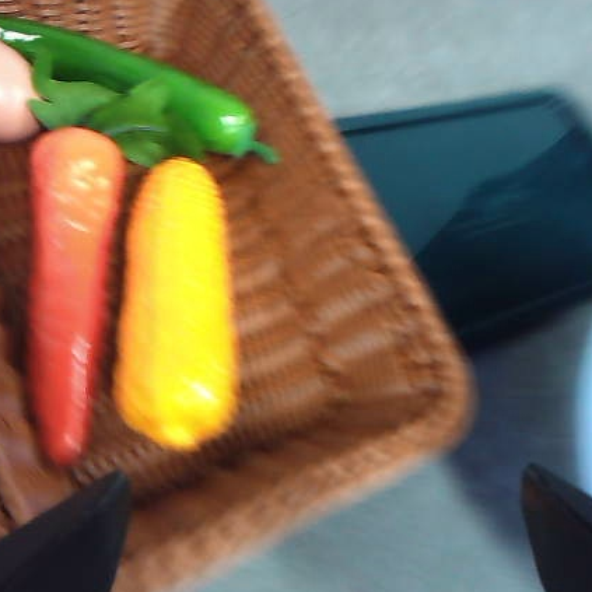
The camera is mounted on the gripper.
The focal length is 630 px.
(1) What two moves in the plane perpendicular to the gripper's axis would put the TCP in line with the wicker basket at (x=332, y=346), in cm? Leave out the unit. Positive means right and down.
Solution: [+0.1, +4.8]
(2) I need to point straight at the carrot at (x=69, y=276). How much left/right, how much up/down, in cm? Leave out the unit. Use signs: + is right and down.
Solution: [-10.8, +0.0]
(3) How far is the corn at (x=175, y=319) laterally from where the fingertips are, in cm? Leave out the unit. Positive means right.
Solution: -6.3
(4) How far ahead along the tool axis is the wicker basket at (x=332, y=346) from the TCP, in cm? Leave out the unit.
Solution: 19.4
